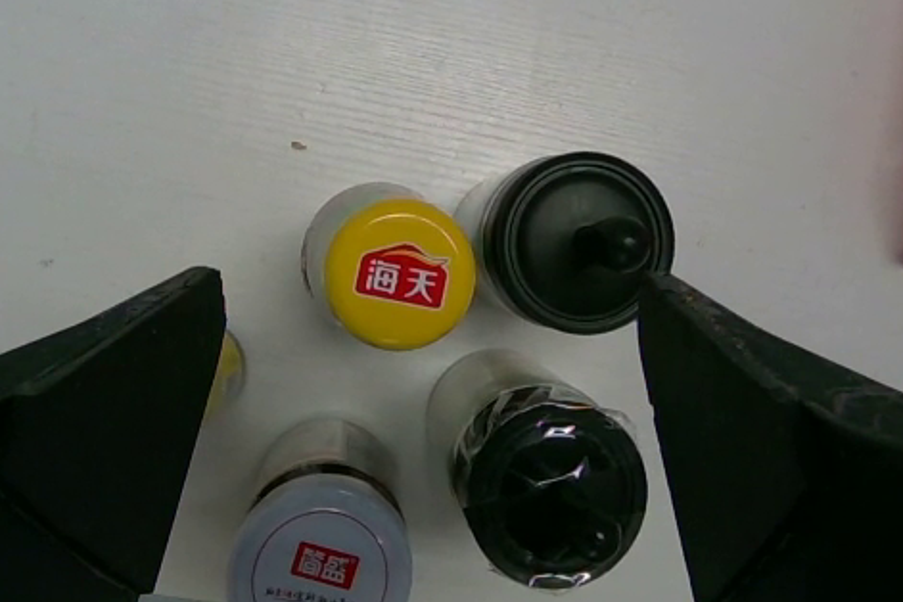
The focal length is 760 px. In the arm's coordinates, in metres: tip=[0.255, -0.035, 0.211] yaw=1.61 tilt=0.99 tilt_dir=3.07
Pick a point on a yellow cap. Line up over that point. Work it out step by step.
Yellow cap: pixel (401, 267)
Where the gripper would land: (419, 286)
Error right in the image ≈ -0.004 m
Error up in the image ≈ 0.004 m
Image right, in the arm's axes = (cos(yaw), sin(yaw)) = (cos(1.61), sin(1.61)) = (-0.039, 0.999)
Image up, in the arm's axes = (-sin(yaw), cos(yaw)) = (-0.999, -0.039)
Move = error right · image right + error up · image up = -0.004 · (-0.039, 0.999) + 0.004 · (-0.999, -0.039) = (-0.004, -0.004) m
Target = tip + move = (0.255, -0.035) + (-0.004, -0.004) = (0.251, -0.039) m
Length of the move = √((-0.004)² + (-0.004)²) = 0.006 m
Lined up before the move (within 0.02 m)? 0.006 < 0.02, so yes
